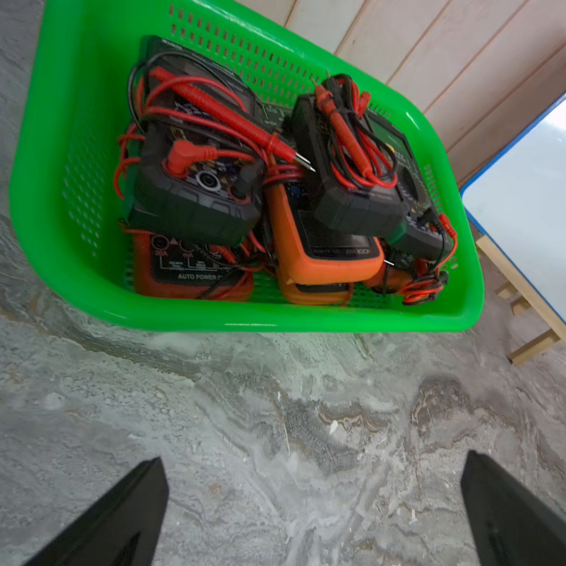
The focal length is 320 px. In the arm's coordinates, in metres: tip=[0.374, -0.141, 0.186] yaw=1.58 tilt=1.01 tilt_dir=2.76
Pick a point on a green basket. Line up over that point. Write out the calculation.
Green basket: at (65, 205)
Where the gripper would land: (191, 457)
Error right in the image ~ -0.098 m
Error up in the image ~ 0.114 m
Image right, in the arm's axes = (cos(yaw), sin(yaw)) = (cos(1.58), sin(1.58)) = (-0.009, 1.000)
Image up, in the arm's axes = (-sin(yaw), cos(yaw)) = (-1.000, -0.009)
Move = error right * image right + error up * image up = -0.098 * (-0.009, 1.000) + 0.114 * (-1.000, -0.009) = (-0.113, -0.099) m
Target = tip + move = (0.374, -0.141) + (-0.113, -0.099) = (0.261, -0.240) m
Distance to move = sqrt((-0.113)**2 + (-0.099)**2) = 0.150 m
Lined up to begin with (within 0.02 m)? 0.150 >= 0.02, so no
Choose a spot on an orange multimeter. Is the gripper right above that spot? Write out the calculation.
Orange multimeter: at (323, 256)
Where the gripper would land: (191, 457)
Error right in the image ~ 0.049 m
Error up in the image ~ 0.118 m
Image right, in the arm's axes = (cos(yaw), sin(yaw)) = (cos(1.58), sin(1.58)) = (-0.009, 1.000)
Image up, in the arm's axes = (-sin(yaw), cos(yaw)) = (-1.000, -0.009)
Move = error right * image right + error up * image up = 0.049 * (-0.009, 1.000) + 0.118 * (-1.000, -0.009) = (-0.118, 0.048) m
Target = tip + move = (0.374, -0.141) + (-0.118, 0.048) = (0.256, -0.093) m
Distance to move = sqrt((-0.118)**2 + 0.048**2) = 0.127 m
Lined up (within 0.02 m)? 0.127 >= 0.02, so no
